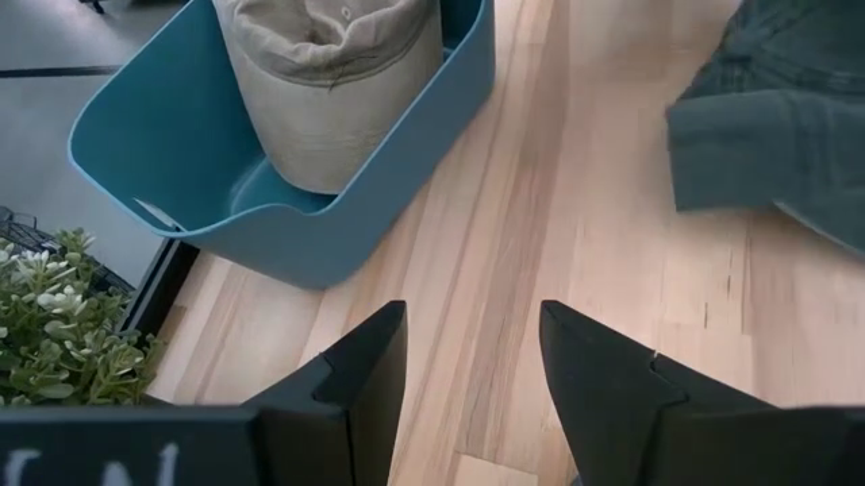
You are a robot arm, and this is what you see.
**Question:** how far are the fingertips from the cloth @ (767, 114)?
**Answer:** 22.0 centimeters

**Question:** Which way should the end effector shift to line up with the beige hat, left or right?
**Answer:** left

**Question:** gripper to the teal bin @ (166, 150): go left or go right?
**Answer:** left

**Question:** Tell me how much farther the gripper must advance to line up with the beige hat.
**Answer:** 16.8 centimeters

**Question:** find the forward offset of the teal bin from the fingertips along the tool axis
**Answer:** 22.0 centimeters

